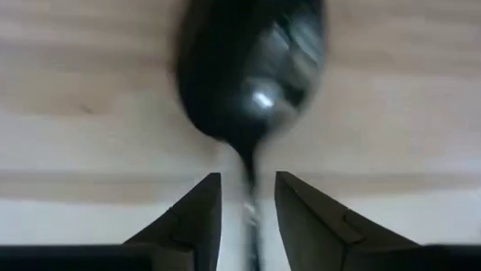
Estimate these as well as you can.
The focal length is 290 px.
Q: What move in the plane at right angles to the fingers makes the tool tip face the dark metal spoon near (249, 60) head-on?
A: left 0.3 cm and up 4.7 cm
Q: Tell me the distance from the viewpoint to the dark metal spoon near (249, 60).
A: about 8.7 cm
